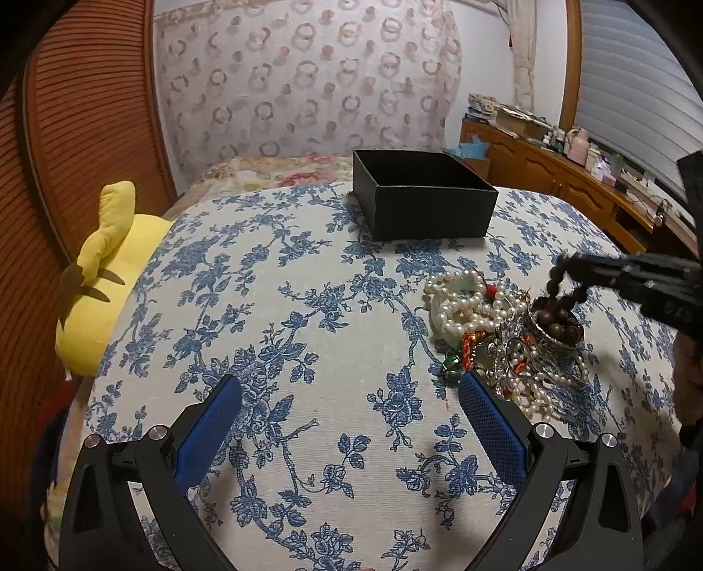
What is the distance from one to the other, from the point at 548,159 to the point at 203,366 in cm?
179.7

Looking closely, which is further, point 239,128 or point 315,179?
point 239,128

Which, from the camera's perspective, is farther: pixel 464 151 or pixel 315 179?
pixel 464 151

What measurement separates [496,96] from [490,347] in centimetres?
262.6

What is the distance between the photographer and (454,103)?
171.3 cm

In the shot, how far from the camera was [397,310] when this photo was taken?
0.193 m

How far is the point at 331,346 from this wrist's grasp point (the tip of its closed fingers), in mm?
43

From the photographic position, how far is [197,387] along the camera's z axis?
0.146 m

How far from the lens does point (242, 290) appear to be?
20.8 cm

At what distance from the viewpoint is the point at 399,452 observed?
0.124 metres

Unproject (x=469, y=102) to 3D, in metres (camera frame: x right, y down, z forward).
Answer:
(1.015, -1.684, 1.699)

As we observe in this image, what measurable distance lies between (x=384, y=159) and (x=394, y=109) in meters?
1.932

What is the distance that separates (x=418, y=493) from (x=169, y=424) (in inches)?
5.81

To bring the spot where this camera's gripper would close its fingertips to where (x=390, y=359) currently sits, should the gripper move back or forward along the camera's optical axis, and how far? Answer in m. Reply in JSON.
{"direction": "forward", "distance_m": 0.034}

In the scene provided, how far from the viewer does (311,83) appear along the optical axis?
1486mm

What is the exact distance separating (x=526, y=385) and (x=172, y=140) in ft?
7.974

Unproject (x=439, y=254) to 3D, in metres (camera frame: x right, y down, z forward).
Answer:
(0.082, -0.041, 0.242)

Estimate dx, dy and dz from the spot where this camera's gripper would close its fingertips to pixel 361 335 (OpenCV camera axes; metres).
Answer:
(0.007, -0.011, 0.047)

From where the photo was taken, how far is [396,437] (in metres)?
0.130

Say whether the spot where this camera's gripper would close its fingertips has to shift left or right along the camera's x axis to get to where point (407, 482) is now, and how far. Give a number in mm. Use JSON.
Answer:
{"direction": "right", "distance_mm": 29}

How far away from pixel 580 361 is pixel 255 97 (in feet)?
7.204

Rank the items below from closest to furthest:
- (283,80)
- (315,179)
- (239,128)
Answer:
(315,179)
(283,80)
(239,128)

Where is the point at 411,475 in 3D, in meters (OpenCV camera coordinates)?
(0.031, 0.090, 0.114)

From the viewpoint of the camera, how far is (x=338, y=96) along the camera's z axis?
1.594 m

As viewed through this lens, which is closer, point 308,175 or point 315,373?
point 315,373

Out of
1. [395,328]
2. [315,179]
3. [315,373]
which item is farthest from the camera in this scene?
[315,179]

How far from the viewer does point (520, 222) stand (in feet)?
0.993
